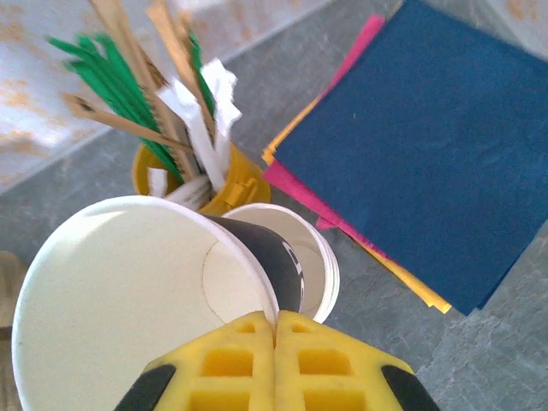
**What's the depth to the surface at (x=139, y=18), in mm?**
378 mm

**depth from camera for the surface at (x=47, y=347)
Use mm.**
108 mm

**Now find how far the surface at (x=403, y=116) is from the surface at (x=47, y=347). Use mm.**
294 mm

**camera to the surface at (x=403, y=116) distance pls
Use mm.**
298 mm

